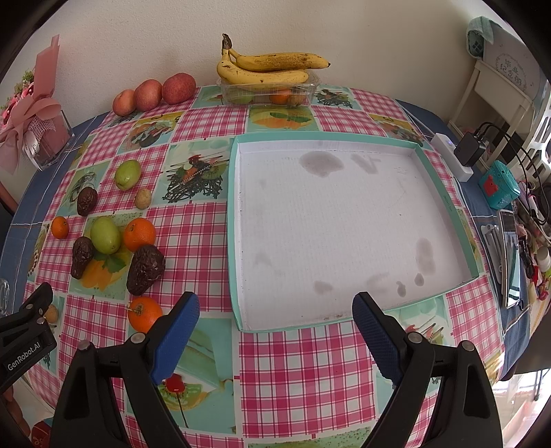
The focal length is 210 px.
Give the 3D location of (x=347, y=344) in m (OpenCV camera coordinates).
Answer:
(0.067, 0.100, 0.170)

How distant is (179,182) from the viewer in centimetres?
25.4

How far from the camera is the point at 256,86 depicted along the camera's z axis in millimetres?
286

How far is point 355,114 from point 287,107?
140 millimetres

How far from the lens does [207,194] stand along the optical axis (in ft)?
0.799

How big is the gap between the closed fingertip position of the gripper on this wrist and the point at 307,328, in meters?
0.073

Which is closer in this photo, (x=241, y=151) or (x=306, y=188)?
(x=306, y=188)

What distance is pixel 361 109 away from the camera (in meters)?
0.367

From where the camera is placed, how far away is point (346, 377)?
15.3 cm

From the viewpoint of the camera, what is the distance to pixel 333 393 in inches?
5.76

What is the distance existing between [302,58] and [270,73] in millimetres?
71

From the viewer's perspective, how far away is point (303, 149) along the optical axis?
277 mm

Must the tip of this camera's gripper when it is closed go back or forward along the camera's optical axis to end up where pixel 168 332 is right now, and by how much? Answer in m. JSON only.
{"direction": "back", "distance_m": 0.057}

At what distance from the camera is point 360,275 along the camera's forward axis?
0.654 ft

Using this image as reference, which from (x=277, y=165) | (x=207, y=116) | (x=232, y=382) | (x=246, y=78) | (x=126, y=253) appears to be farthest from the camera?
(x=207, y=116)

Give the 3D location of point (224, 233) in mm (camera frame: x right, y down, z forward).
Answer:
(-53, -3, 220)

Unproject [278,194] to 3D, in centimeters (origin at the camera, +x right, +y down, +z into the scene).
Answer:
(0.4, -4.9, 24.0)

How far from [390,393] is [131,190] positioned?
403 millimetres

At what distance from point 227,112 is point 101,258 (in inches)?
12.32

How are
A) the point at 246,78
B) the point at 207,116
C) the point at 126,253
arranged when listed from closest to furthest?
the point at 126,253 → the point at 246,78 → the point at 207,116

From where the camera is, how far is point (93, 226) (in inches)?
7.09

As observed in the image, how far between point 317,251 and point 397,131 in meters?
0.315

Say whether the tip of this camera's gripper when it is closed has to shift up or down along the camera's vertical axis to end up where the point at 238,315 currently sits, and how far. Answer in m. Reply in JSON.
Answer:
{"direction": "down", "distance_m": 0.026}

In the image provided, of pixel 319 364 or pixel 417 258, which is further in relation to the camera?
pixel 417 258

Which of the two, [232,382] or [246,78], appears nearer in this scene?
[232,382]

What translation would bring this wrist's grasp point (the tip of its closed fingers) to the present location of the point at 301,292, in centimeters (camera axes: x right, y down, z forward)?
(2.4, 1.5, 6.3)

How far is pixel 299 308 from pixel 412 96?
63.8cm
